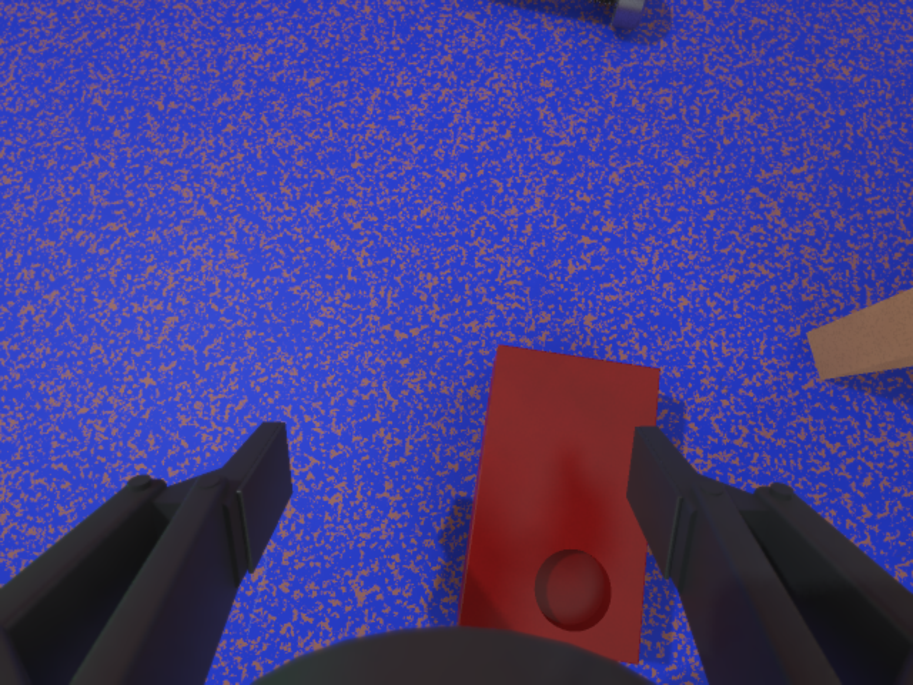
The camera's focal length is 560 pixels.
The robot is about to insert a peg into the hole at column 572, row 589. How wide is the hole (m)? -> 0.027
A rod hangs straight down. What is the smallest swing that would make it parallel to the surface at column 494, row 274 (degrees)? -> 90
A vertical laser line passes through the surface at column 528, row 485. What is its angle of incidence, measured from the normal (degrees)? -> 0
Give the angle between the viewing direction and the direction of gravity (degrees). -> 14
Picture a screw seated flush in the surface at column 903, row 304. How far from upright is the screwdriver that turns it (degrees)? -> 90
